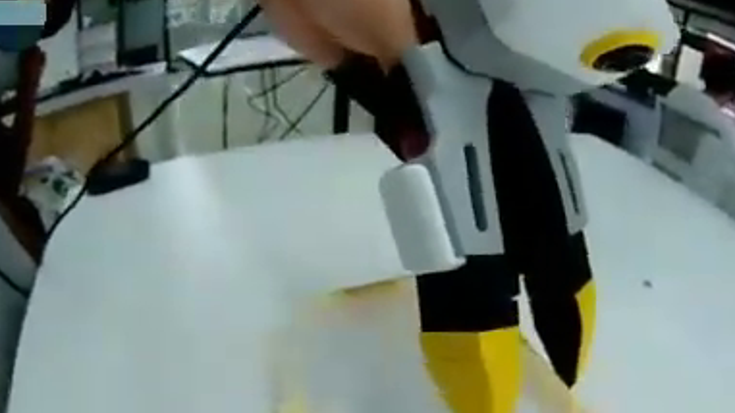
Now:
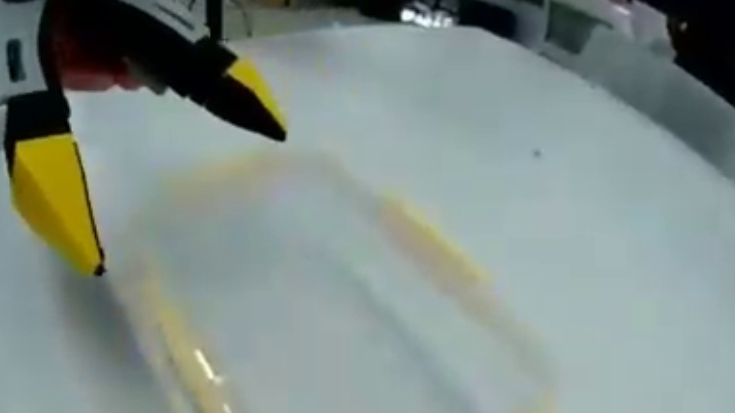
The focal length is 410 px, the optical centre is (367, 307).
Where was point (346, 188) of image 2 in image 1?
hidden
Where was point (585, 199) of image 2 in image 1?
[694, 333]
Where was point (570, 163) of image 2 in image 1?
[682, 292]
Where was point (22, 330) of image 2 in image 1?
[132, 389]
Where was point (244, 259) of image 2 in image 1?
[368, 370]
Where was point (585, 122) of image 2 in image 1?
[697, 245]
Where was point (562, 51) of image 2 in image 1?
[674, 159]
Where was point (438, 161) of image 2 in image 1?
hidden
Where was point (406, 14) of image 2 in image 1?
hidden
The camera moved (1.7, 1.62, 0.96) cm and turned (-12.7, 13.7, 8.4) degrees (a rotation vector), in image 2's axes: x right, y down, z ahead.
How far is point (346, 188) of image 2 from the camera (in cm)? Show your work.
Same point in image 1: hidden, so can't triangulate
Depth ≈ 30.2 cm
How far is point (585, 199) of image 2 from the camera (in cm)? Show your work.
Same point in image 1: (694, 333)
Lens distortion: too large to triangulate
Depth ≈ 35.5 cm
